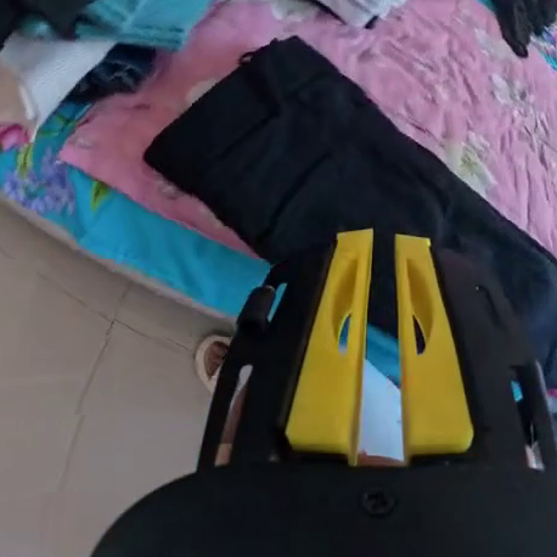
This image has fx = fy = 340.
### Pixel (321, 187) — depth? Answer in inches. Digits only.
11.3

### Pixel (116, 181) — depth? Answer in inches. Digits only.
10.7

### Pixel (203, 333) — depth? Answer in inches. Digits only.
29.9

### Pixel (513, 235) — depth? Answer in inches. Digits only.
13.6

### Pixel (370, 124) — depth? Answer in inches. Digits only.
12.3

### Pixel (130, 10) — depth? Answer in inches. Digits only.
7.3

